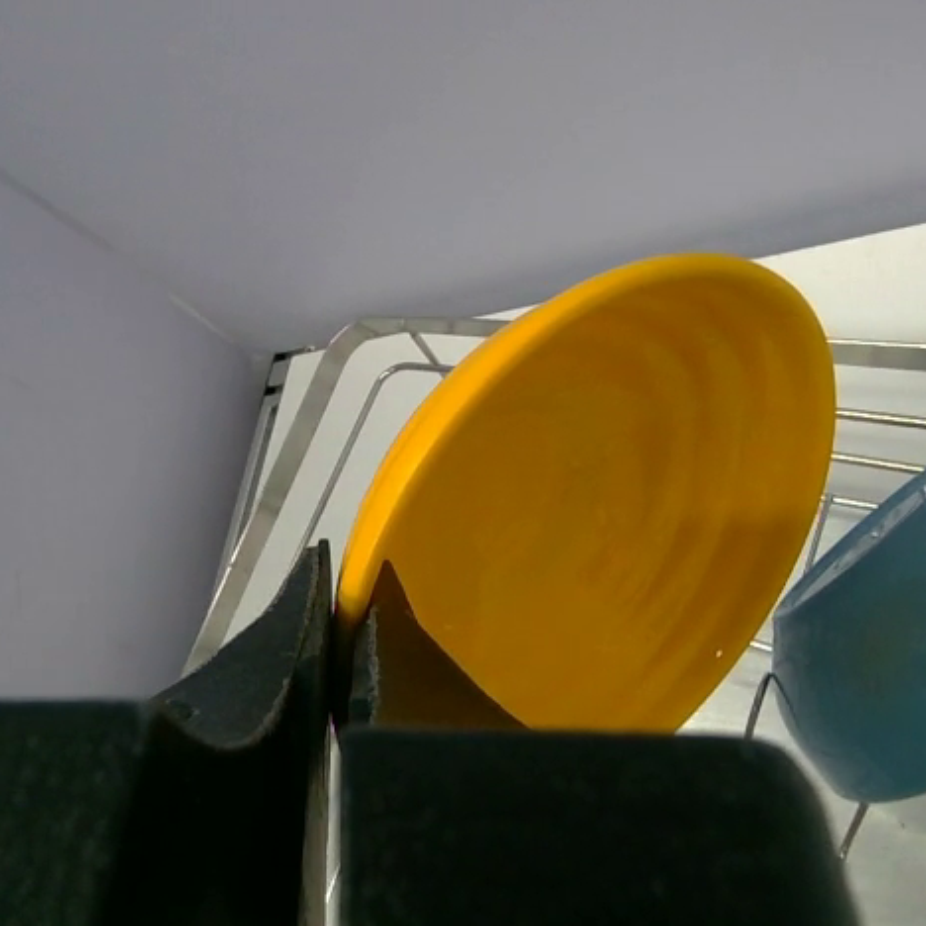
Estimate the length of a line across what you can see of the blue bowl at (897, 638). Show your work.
Physical span: about 7.7 cm
Opposite edges: (898, 491), (898, 798)
Apparent span = 798 - 491 = 307 px
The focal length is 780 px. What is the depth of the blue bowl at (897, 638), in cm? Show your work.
Distance from the camera = focal length * physical span / apparent span = 780 * 7.7 / 307 = 19.6 cm
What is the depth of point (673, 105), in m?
0.322
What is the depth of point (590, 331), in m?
0.147
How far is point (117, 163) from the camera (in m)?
0.437
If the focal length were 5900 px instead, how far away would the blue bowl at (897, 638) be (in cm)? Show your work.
Distance from the camera = focal length * physical span / apparent span = 5900 * 7.7 / 307 = 148.0 cm
